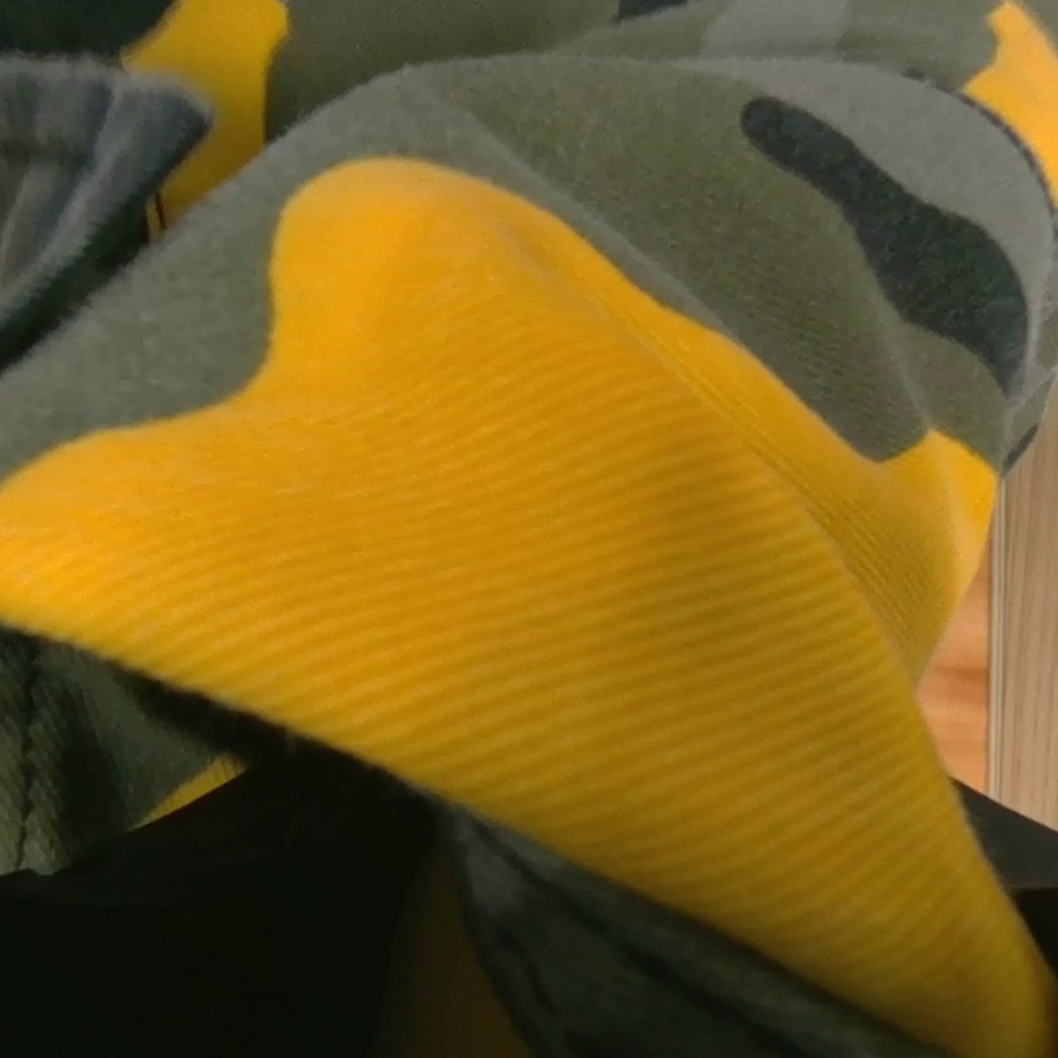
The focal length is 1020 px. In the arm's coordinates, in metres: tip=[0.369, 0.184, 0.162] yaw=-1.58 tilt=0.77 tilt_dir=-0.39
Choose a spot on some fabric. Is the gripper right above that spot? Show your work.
Fabric: at (366, 366)
Spot straight below the gripper: (425, 519)
Offset right in the image ≈ -0.038 m
Offset up in the image ≈ 0.043 m
Image right, in the arm's axes = (cos(yaw), sin(yaw)) = (cos(-1.58), sin(-1.58)) = (-0.009, -1.000)
Image up, in the arm's axes = (-sin(yaw), cos(yaw)) = (1.000, -0.009)
Move = offset right × image right + offset up × image up = -0.038 × (-0.009, -1.000) + 0.043 × (1.000, -0.009) = (0.043, 0.038) m
Goal = tip + move = (0.369, 0.184) + (0.043, 0.038) = (0.412, 0.222) m
Length of the move = √(0.043² + 0.038²) = 0.057 m
Lined up (within 0.02 m)? 0.057 ≥ 0.02, so no
